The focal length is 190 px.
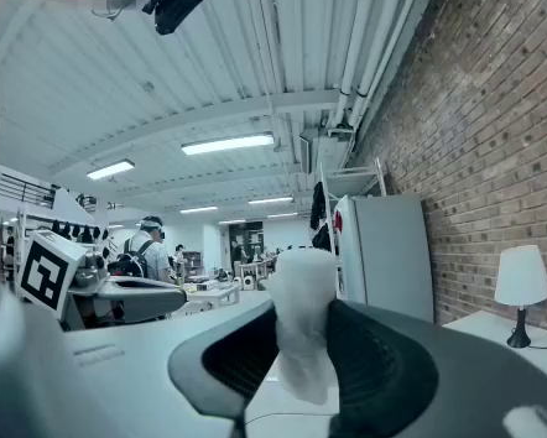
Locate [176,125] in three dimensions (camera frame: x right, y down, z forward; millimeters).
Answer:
(-1194, -1090, 2018)

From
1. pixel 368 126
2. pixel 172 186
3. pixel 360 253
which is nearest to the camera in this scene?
pixel 360 253

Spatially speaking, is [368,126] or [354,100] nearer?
[354,100]

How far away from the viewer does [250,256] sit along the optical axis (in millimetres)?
4335

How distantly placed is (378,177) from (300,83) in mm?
1254

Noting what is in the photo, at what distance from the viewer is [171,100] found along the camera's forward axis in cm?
182.5

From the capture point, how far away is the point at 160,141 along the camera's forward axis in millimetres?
2494

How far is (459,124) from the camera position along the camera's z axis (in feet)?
1.92

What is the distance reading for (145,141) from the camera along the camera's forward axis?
2.24 m

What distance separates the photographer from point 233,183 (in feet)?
13.15

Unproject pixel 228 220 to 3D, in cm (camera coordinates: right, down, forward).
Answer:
(-107.2, 4.7, 444.5)

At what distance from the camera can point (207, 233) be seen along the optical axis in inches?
174.59

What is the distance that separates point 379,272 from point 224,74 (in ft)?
7.08

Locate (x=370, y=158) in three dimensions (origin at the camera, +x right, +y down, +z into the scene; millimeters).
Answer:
(1088, -686, 1860)

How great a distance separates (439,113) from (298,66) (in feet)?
4.31

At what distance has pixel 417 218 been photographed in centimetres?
98.2

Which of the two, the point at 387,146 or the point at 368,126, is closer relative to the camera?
the point at 387,146

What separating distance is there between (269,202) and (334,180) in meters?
2.55

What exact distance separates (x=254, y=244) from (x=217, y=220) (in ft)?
3.50

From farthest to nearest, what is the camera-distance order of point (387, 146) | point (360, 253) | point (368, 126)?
point (368, 126) → point (387, 146) → point (360, 253)

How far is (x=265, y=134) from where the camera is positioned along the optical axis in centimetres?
201.2

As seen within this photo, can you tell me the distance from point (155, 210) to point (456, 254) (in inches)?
226.35

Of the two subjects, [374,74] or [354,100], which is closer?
[374,74]
